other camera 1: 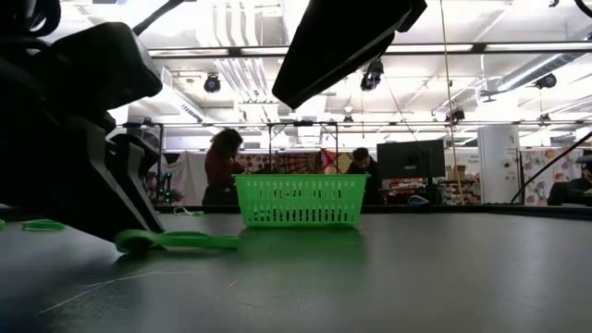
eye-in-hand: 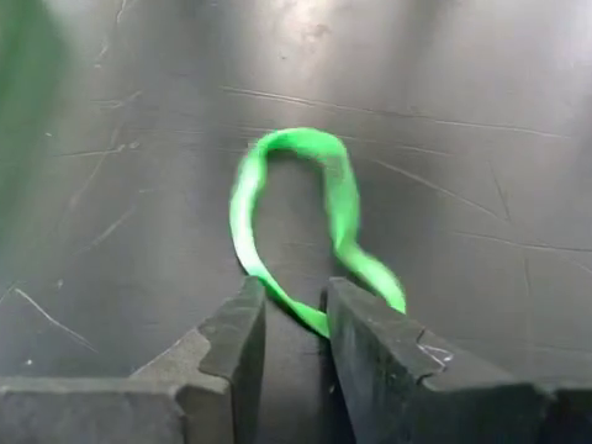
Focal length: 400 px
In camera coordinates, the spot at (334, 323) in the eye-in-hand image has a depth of 3.9 inches.
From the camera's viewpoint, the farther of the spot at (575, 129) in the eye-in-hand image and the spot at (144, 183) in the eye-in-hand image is the spot at (575, 129) in the eye-in-hand image.
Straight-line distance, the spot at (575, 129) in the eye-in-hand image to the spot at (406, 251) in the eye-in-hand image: 2.9 inches.
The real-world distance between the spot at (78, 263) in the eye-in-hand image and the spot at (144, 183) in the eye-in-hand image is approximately 1.1 inches.
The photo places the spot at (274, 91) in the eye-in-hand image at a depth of 5.0 inches.
